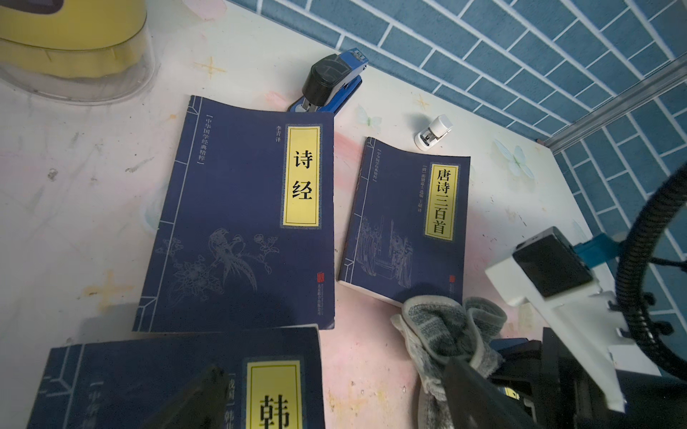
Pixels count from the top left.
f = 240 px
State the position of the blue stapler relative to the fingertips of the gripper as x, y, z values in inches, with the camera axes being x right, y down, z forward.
(-0.1, -7.0, 5.1)

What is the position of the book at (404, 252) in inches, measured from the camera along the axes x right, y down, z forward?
(2.9, 0.9, 10.1)

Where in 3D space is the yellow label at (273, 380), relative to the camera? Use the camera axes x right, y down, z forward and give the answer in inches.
(-1.3, 2.9, 4.9)

